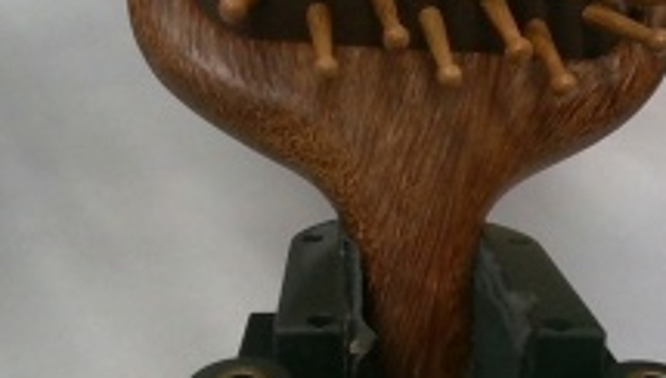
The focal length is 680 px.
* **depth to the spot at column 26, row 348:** 19.2 cm
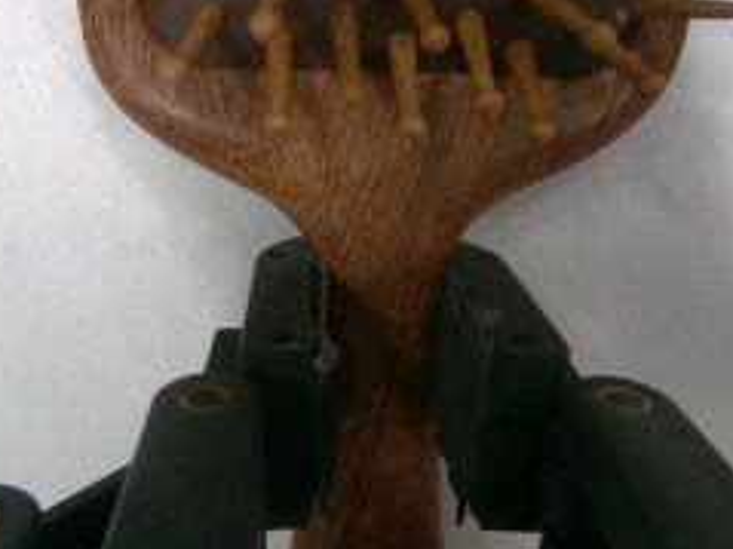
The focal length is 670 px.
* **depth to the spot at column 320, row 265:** 8.3 cm
